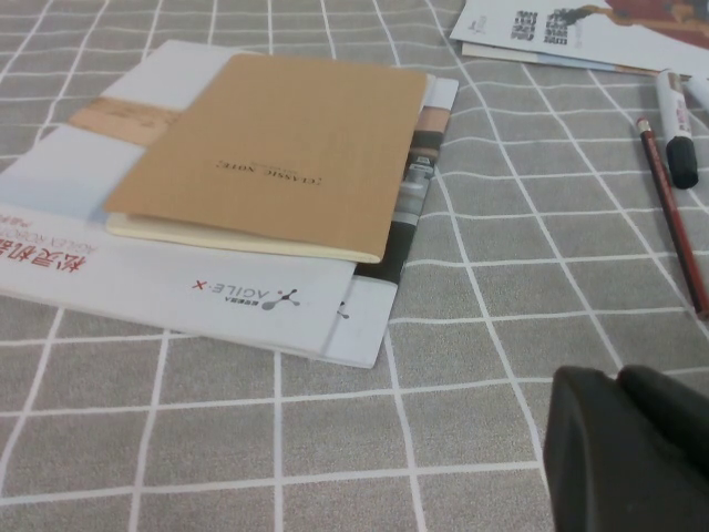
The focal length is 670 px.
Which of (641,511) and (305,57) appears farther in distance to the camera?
(305,57)

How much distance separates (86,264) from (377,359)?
0.486ft

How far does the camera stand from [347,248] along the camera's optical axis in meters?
0.320

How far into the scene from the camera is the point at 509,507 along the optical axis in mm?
235

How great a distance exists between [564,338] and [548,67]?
290mm

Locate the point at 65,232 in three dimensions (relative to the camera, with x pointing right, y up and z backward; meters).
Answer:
(-0.142, 0.022, -0.341)

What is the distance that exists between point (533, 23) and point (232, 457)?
0.473 meters

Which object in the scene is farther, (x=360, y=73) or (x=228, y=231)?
(x=360, y=73)

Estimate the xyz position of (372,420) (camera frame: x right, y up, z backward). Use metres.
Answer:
(0.010, -0.057, -0.261)

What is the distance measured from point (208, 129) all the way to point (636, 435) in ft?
1.146

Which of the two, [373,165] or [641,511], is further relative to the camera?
[373,165]

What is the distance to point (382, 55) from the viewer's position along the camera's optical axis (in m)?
0.521

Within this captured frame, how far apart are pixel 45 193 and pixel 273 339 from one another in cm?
16.9

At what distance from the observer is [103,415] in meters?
0.261

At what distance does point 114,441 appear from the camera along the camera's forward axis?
25.2 centimetres

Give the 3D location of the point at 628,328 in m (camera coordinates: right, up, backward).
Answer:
(0.126, -0.024, -0.303)

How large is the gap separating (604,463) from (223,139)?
1.121 ft

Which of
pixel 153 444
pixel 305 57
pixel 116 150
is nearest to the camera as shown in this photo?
pixel 153 444

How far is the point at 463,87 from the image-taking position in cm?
48.4

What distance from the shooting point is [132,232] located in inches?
13.14

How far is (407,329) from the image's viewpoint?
29.8 centimetres

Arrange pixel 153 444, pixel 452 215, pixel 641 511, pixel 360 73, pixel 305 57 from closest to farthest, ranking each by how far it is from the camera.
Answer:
pixel 641 511, pixel 153 444, pixel 452 215, pixel 360 73, pixel 305 57

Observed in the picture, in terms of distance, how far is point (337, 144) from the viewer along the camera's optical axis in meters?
0.390
